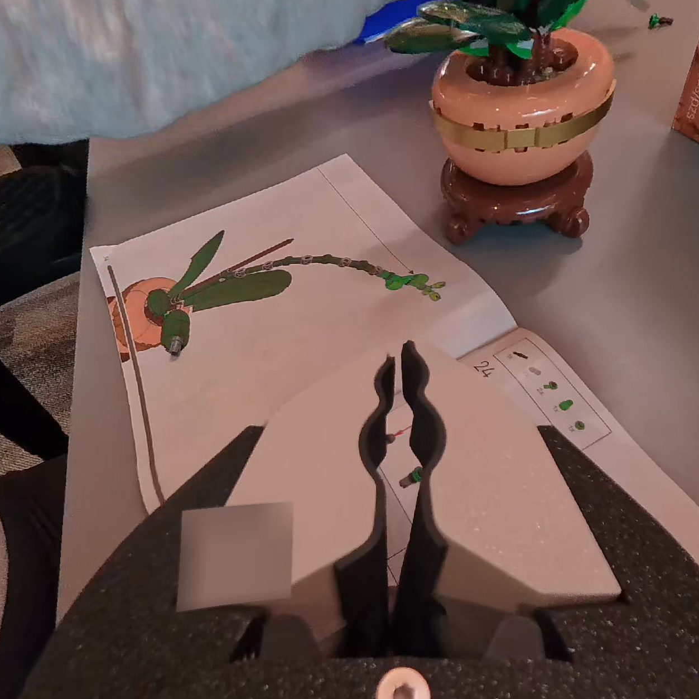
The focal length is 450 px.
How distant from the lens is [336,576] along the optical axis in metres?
0.06

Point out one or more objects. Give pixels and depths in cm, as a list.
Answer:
- booklet (276, 345): 23.2 cm

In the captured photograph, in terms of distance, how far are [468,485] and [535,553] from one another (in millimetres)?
17

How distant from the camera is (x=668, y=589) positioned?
5.6cm

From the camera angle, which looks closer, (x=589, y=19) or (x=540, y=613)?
(x=540, y=613)

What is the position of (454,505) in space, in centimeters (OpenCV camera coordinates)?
(1.8, 2.7, 7.3)

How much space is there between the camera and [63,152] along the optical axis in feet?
2.94

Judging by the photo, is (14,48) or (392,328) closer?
(392,328)

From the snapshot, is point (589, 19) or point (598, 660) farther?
point (589, 19)

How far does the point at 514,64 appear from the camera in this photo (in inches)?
7.81

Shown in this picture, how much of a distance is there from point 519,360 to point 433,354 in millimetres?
86

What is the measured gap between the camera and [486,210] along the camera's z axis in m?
0.22

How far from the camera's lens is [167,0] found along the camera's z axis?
295 mm

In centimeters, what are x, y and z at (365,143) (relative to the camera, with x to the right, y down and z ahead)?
(1.5, -14.4, 33.5)

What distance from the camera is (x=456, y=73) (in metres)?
0.21

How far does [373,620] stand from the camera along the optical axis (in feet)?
0.46

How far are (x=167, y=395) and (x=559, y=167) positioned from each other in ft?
0.70

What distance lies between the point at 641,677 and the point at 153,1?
0.37 m
